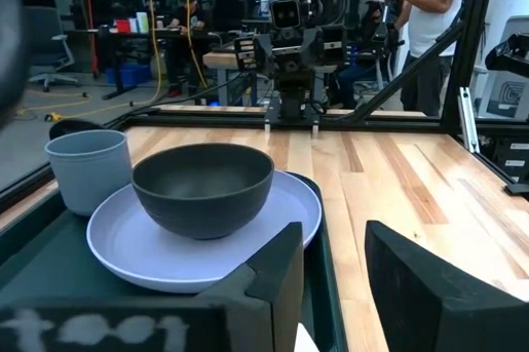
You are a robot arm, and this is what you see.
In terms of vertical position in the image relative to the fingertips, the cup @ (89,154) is further up.
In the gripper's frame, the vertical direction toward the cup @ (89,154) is down.
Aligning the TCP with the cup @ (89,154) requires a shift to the left.
